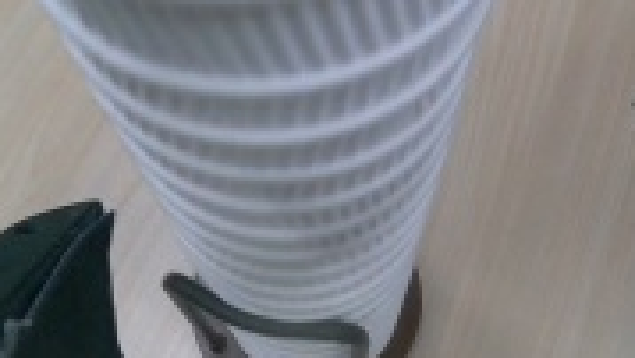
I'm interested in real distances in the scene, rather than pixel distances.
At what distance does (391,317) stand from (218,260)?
0.121m

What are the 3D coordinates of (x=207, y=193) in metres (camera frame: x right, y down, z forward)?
(-0.022, 0.003, 0.155)

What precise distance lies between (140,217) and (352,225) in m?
0.238

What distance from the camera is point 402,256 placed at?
0.223m

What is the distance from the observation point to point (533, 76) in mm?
424

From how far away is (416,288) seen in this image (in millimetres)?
364

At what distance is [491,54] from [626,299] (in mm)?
150

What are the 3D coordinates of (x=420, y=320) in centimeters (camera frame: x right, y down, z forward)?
(4.9, 6.8, 36.5)

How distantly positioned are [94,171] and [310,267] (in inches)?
9.41

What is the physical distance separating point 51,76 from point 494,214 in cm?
24.8

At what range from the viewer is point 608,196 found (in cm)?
39.3

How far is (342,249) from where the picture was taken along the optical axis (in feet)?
0.601

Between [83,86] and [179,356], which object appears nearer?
[179,356]

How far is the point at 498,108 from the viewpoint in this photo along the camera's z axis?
0.415 meters

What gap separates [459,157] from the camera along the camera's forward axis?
402 millimetres

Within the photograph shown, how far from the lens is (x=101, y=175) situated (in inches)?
15.65

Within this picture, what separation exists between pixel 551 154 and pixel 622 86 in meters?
0.060

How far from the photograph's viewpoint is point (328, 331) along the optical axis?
240 millimetres

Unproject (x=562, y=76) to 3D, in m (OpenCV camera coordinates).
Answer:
(0.135, -0.057, 0.424)

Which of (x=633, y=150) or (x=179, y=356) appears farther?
(x=633, y=150)
